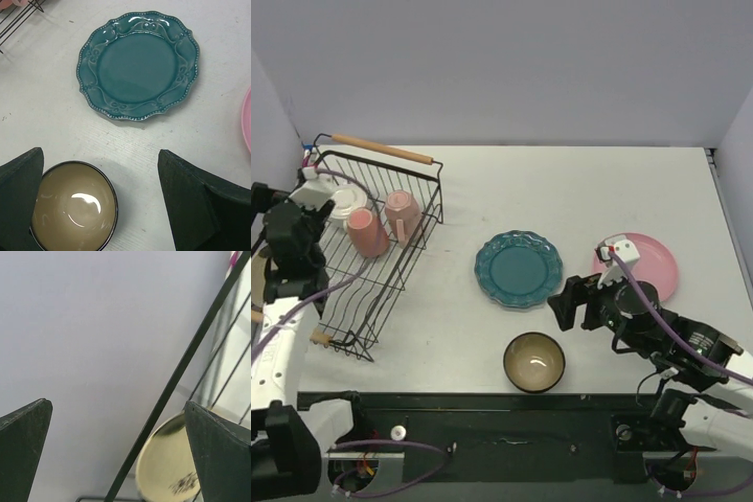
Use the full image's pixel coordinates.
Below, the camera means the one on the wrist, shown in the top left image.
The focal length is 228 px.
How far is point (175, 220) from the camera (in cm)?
11.3
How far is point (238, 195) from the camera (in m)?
0.073
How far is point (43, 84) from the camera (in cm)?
43.8
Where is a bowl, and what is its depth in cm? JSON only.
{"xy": [75, 206], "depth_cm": 34.4}
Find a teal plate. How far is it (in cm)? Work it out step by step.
Position in the image: (138, 65)
Endpoints: (79, 84), (198, 46)
Size in the image = √((198 - 79)² + (84 - 46)²) = 125 px
Physical size ≈ 20.0 cm
Distance = focal length · physical size / size in the image = 228 · 20.0 / 125 = 36.5 cm
